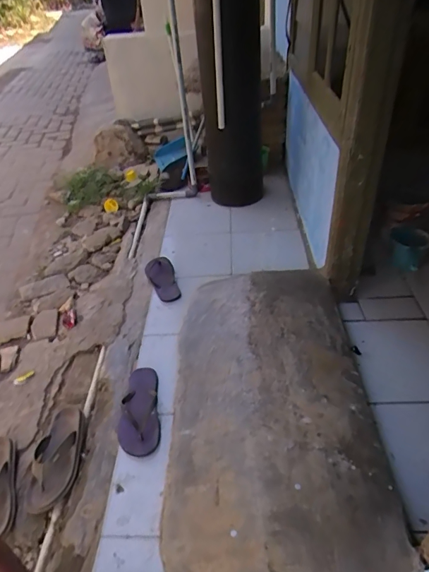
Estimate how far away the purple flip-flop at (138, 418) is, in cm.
109.0
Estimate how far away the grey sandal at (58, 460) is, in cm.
102.9
